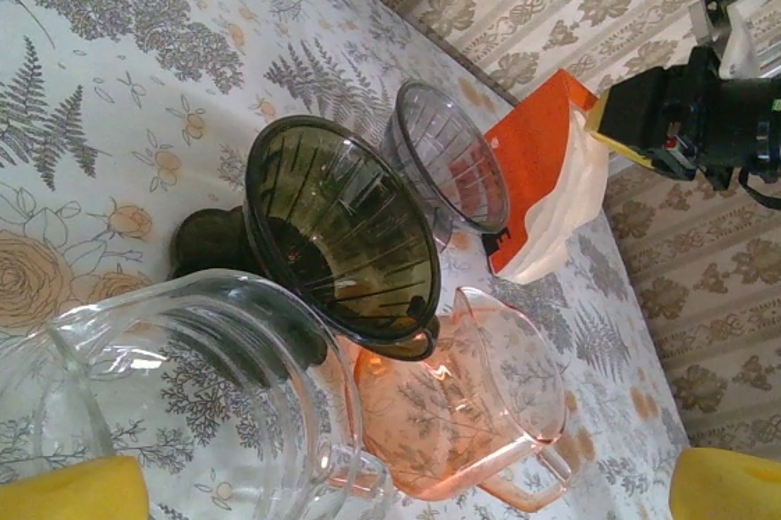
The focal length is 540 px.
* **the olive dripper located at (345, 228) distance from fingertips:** 195 millimeters
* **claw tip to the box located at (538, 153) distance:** 396 millimeters
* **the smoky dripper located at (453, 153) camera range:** 374 millimeters
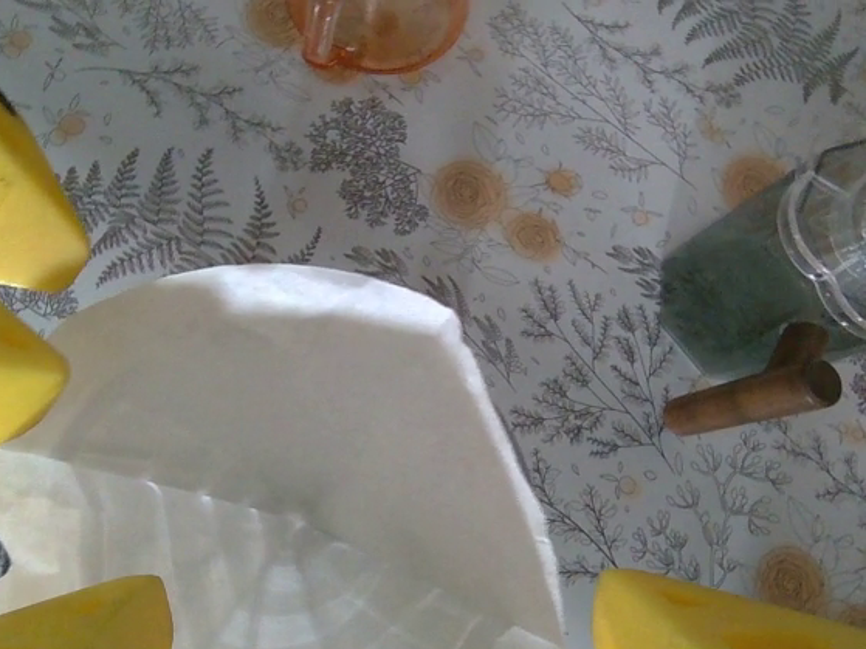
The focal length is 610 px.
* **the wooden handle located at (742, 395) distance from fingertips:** 219 millimeters
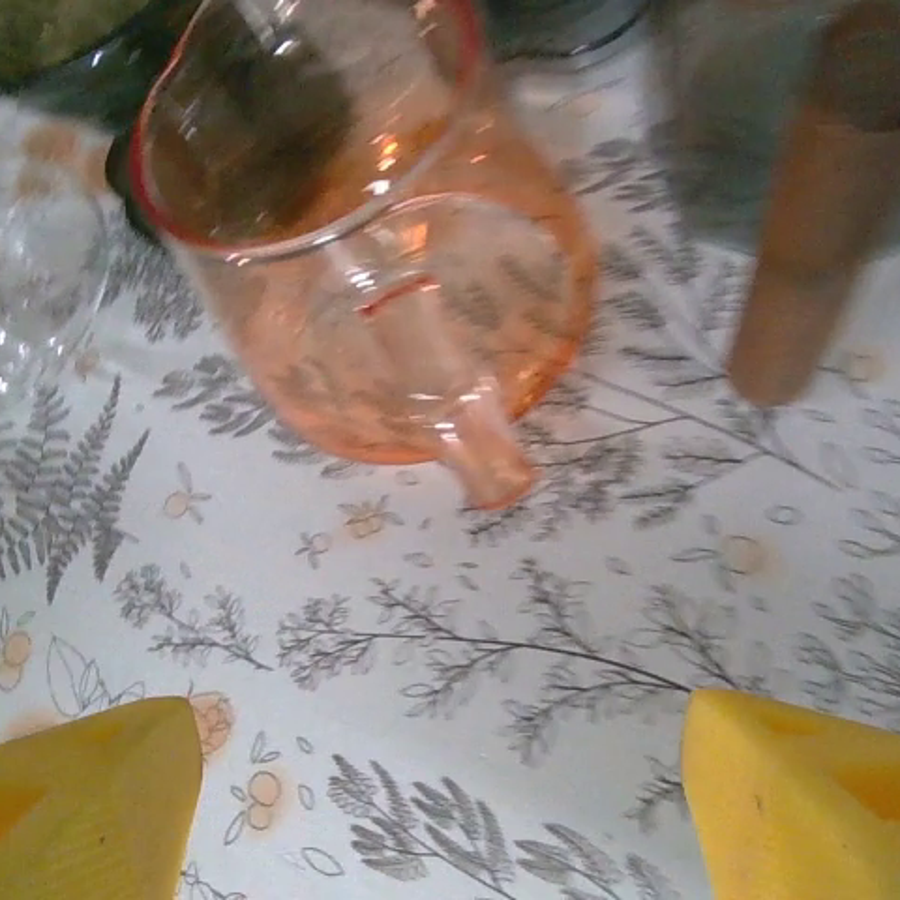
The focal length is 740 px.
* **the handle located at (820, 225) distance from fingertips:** 95 millimeters
